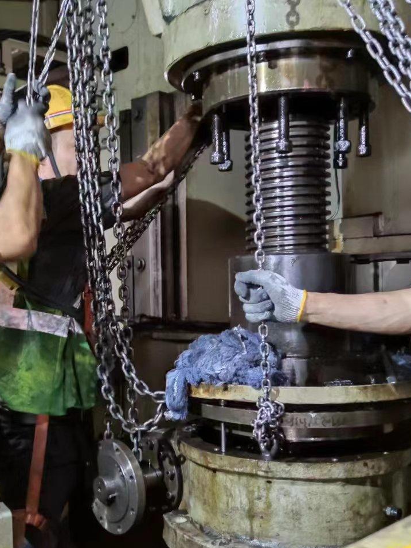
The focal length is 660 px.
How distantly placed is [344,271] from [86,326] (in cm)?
110

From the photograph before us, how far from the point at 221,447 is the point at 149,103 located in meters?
1.95

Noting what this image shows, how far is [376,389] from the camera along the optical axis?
6.31ft

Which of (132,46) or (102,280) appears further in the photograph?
(132,46)

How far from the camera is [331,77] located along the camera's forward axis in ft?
6.43

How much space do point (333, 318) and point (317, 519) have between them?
56cm

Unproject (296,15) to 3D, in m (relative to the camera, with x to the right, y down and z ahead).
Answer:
(0.24, -0.70, 1.85)

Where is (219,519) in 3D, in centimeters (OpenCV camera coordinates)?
(4, 73, 195)

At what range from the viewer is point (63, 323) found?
245 centimetres

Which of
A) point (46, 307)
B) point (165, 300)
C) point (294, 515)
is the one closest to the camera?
point (294, 515)

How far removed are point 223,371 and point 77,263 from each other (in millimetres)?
896

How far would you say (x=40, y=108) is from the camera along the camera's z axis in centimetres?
200

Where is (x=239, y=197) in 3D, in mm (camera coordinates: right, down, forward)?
(174, -396, 3491)

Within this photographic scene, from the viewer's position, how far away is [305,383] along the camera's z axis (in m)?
2.01

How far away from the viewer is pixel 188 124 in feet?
8.63

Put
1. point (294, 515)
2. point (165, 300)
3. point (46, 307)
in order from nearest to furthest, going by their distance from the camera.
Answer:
point (294, 515) → point (46, 307) → point (165, 300)

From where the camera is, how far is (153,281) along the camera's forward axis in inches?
129

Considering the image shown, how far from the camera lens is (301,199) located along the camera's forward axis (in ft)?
6.85

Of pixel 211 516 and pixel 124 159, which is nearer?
pixel 211 516

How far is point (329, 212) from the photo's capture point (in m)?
2.23

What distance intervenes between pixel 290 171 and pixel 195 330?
1.11m

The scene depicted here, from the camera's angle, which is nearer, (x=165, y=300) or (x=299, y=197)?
(x=299, y=197)

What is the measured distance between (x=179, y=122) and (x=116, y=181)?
707 millimetres
